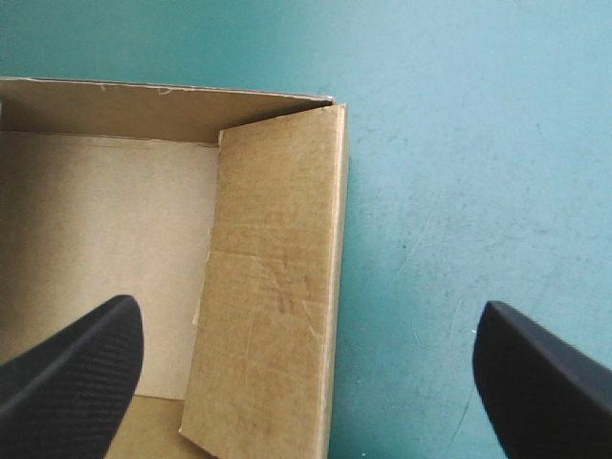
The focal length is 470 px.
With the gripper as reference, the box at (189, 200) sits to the left.
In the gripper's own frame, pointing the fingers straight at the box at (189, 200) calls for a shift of 3.2 inches to the left and 1.5 inches down.
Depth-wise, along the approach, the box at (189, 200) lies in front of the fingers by 8.2 inches.
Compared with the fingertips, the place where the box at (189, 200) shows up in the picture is higher.
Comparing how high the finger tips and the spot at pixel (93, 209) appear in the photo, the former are lower.
